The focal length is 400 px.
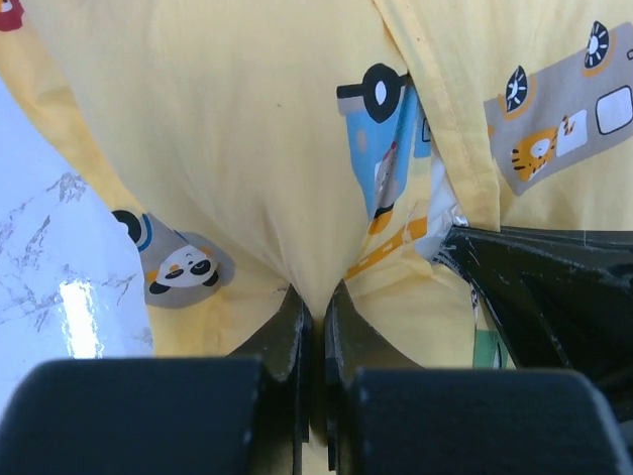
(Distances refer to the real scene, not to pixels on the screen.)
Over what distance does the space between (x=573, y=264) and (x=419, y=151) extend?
6.5 centimetres

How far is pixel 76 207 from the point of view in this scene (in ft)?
0.637

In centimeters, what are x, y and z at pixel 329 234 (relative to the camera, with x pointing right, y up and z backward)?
(0.4, 0.1, -12.6)

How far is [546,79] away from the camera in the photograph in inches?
6.67

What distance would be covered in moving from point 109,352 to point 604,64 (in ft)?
0.890

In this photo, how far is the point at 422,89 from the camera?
0.458 feet

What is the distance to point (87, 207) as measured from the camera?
0.196m

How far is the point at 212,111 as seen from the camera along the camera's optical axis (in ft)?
0.384

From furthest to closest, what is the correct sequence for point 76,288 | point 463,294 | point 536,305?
point 76,288, point 463,294, point 536,305

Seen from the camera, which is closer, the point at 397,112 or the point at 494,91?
the point at 397,112

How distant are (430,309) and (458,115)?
79mm

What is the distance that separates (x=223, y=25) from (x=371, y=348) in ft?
0.317

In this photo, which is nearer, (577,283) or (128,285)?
(577,283)

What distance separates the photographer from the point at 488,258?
16.1 cm

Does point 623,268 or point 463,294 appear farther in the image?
point 463,294

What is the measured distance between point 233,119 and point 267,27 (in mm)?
28

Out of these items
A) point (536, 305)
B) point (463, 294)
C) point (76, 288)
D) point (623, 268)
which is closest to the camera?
point (623, 268)

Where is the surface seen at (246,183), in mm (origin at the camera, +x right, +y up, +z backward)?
(-21, 16, -120)

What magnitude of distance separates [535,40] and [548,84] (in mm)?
20

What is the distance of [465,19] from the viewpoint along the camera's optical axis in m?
0.142

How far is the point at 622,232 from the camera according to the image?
13.6 cm

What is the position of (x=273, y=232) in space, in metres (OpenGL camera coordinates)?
(-0.013, 0.002, -0.123)

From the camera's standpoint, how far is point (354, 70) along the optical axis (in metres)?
0.125
